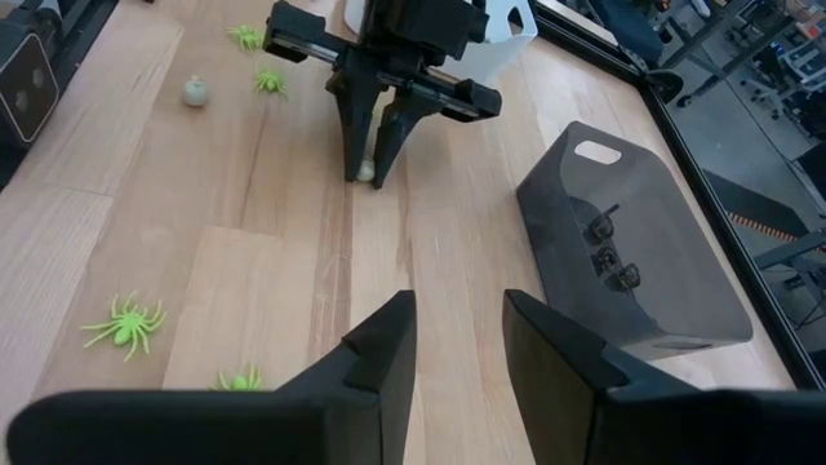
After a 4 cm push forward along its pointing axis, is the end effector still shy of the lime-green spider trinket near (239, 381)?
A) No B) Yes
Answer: B) Yes
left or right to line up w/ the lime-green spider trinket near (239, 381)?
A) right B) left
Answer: B) left
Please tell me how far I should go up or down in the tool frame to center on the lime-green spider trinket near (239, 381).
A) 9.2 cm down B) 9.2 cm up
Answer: A) 9.2 cm down
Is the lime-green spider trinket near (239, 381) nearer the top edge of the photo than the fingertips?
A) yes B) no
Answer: B) no
